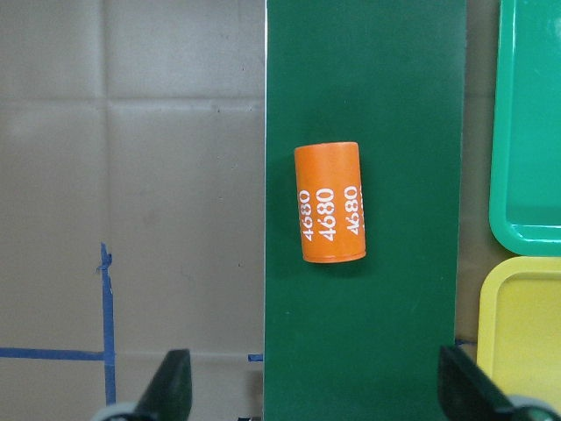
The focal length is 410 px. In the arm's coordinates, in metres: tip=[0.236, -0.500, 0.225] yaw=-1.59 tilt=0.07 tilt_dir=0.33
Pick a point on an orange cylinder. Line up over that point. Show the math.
Orange cylinder: pixel (328, 167)
Where the gripper would land: (303, 280)
Error right in the image ~ 0.017 m
Error up in the image ~ 0.084 m
Image right, in the arm's axes = (cos(yaw), sin(yaw)) = (cos(-1.59), sin(-1.59)) = (-0.019, -1.000)
Image up, in the arm's axes = (-sin(yaw), cos(yaw)) = (1.000, -0.019)
Move = error right * image right + error up * image up = 0.017 * (-0.019, -1.000) + 0.084 * (1.000, -0.019) = (0.084, -0.019) m
Target = tip + move = (0.236, -0.500) + (0.084, -0.019) = (0.320, -0.519) m
Distance to move = sqrt(0.084**2 + (-0.019)**2) = 0.086 m
Already lined up (within 0.02 m)? 0.086 >= 0.02, so no
